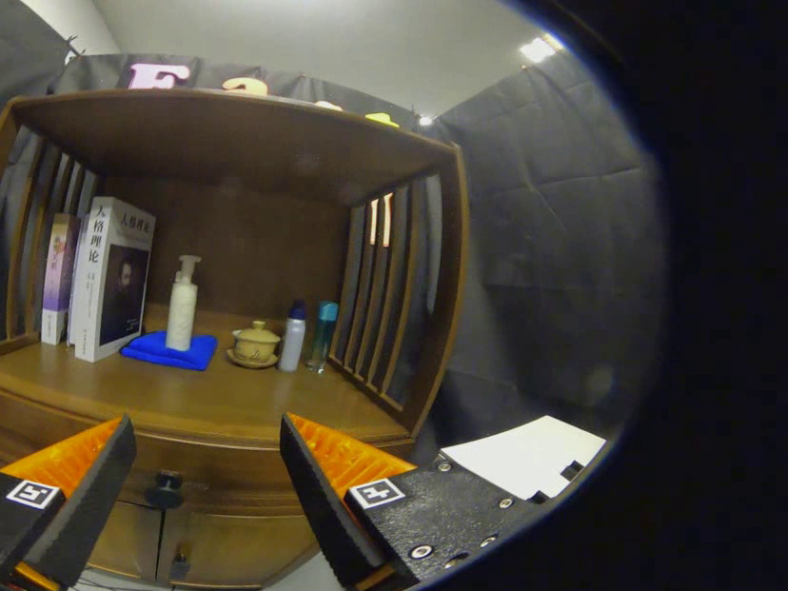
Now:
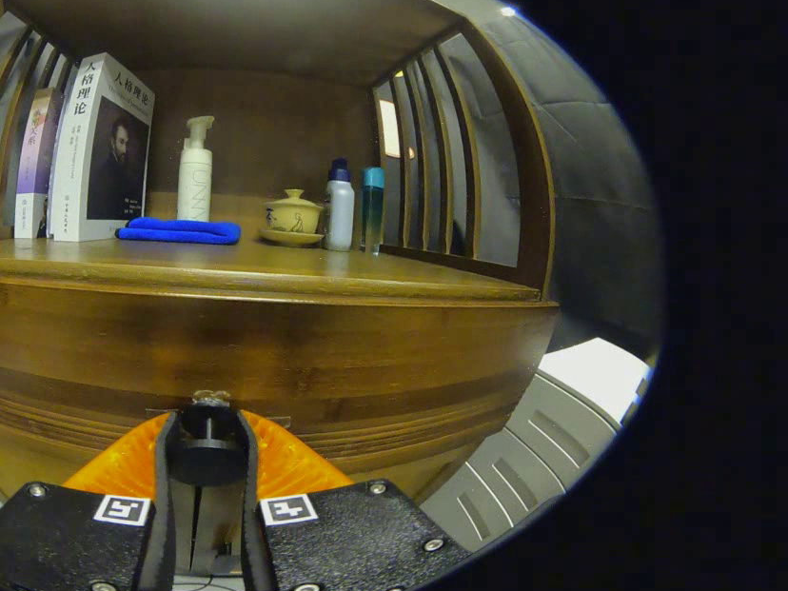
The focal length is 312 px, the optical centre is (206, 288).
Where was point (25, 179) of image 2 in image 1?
[49, 298]
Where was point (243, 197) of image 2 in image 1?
[222, 314]
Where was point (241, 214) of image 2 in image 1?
[219, 328]
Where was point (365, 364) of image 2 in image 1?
[260, 476]
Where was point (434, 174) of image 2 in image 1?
[378, 314]
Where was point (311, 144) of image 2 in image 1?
[286, 266]
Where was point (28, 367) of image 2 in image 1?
hidden
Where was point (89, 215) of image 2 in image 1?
[101, 342]
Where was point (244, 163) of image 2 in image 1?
[226, 286]
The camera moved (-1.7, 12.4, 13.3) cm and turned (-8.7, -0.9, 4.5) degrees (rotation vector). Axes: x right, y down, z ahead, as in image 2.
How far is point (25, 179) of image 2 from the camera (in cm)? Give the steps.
Match in image 1: (49, 298)
Lens distortion: too large to triangulate
Estimated depth ≈ 31.7 cm
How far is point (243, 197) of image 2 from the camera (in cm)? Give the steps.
Match in image 1: (222, 314)
Lens distortion: too large to triangulate
Estimated depth ≈ 47.7 cm
